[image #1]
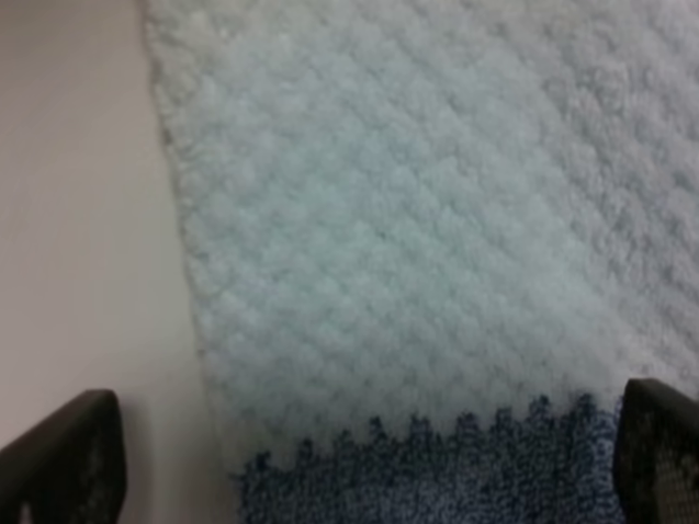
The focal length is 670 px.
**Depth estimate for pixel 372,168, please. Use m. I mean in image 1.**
0.118m

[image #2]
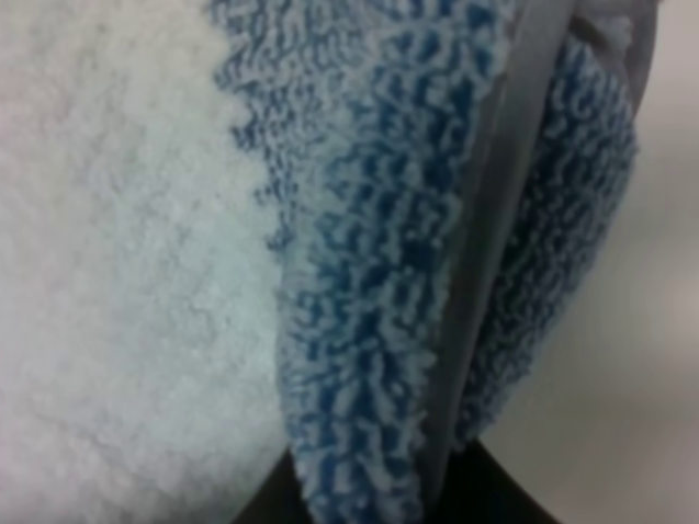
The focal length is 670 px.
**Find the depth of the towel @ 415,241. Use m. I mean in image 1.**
0.122m

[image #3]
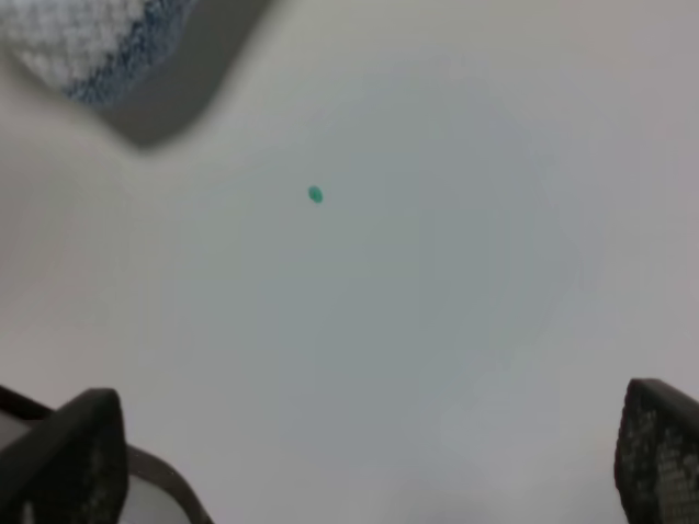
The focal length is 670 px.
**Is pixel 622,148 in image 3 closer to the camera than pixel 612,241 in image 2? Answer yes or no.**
no

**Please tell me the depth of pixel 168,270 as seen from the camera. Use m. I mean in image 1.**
0.130m

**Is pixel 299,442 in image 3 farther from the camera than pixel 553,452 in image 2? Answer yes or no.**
yes

